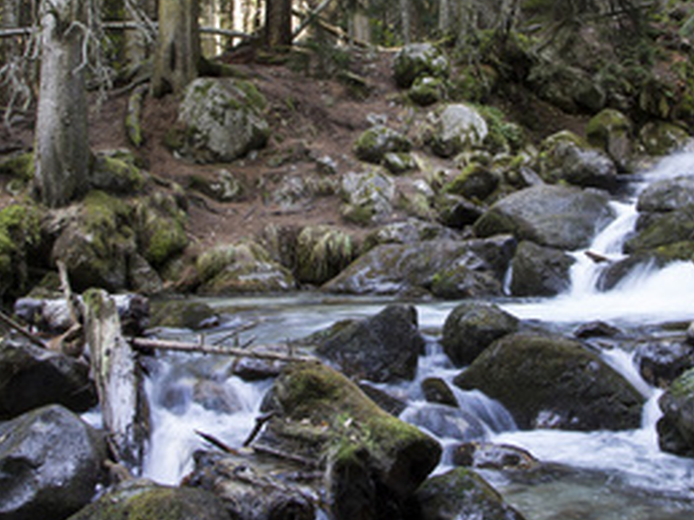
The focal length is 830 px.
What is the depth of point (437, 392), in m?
6.744
